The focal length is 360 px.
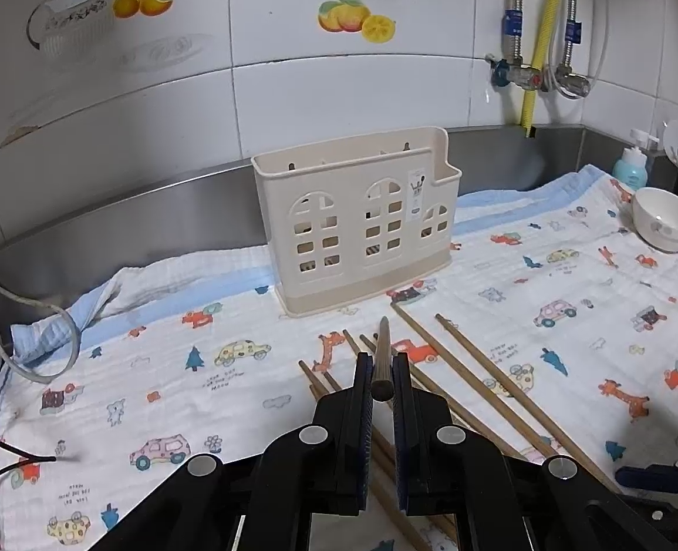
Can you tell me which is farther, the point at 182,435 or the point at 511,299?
the point at 511,299

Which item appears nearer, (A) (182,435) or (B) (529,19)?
(A) (182,435)

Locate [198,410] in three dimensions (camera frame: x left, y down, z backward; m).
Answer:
(0.113, 0.104, -0.256)

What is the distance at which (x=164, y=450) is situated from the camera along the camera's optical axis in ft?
0.743

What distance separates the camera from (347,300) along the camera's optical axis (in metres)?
0.349

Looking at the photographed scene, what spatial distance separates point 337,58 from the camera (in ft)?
1.199

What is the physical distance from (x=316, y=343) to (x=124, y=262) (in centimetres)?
24.3

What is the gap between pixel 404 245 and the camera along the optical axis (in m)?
0.342

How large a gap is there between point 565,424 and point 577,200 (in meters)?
0.434

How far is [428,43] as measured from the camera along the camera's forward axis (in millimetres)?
390

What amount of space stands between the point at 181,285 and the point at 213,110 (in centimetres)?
19.1

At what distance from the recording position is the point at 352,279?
338 mm

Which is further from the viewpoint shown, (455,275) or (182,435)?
(455,275)

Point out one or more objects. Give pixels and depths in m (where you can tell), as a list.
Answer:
- white bowl [665, 219]
- wooden chopstick [382, 356]
- blue bottle [631, 168]: 0.442 m
- beige utensil holder [357, 227]: 0.307 m

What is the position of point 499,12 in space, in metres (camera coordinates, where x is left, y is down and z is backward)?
(-0.222, -0.391, -0.390)

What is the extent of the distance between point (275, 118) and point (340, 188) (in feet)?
0.544

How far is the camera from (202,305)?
0.359 meters

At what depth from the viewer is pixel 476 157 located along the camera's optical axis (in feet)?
1.609
